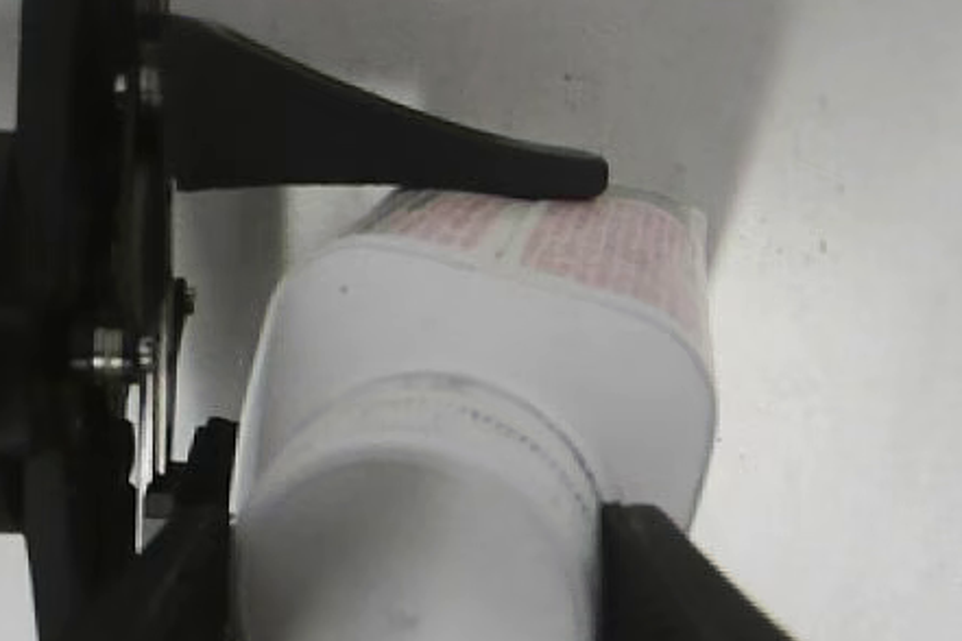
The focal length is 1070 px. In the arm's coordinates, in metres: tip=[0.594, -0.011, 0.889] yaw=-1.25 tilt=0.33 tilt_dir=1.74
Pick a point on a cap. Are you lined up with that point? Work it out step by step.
Cap: at (409, 598)
Where the gripper would land: (420, 587)
Offset right in the image: about 0.002 m
Offset up in the image: about 0.005 m
Image right, in the arm's axes = (cos(yaw), sin(yaw)) = (cos(-1.25), sin(-1.25)) = (0.315, -0.949)
Image up, in the arm's axes = (-sin(yaw), cos(yaw)) = (0.949, 0.315)
Move = offset right * image right + offset up * image up = 0.002 * (0.315, -0.949) + 0.005 * (0.949, 0.315) = (0.005, 0.000) m
New position = tip + move = (0.594, -0.011) + (0.005, 0.000) = (0.599, -0.011) m
Distance to move = sqrt(0.005^2 + 0.000^2) = 0.005 m
Lined up (within 0.02 m)? 0.005 < 0.02, so yes
